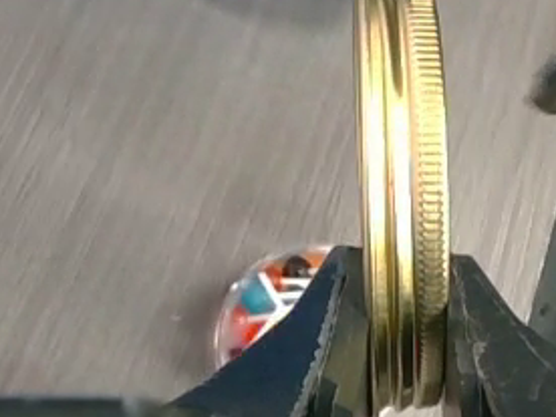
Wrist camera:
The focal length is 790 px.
Input: What distance is the gold lid from the camera at?
Output: 0.104 meters
